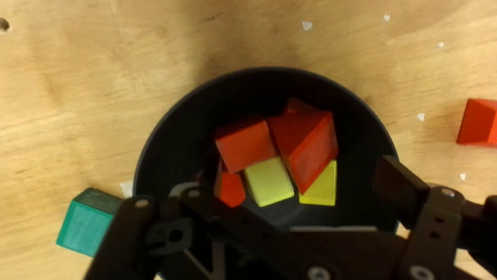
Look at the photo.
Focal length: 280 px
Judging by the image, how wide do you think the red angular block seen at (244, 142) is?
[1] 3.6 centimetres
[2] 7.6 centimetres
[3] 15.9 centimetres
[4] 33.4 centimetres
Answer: 1
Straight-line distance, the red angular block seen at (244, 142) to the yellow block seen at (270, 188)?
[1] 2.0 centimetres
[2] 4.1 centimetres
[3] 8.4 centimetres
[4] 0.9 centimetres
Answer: 2
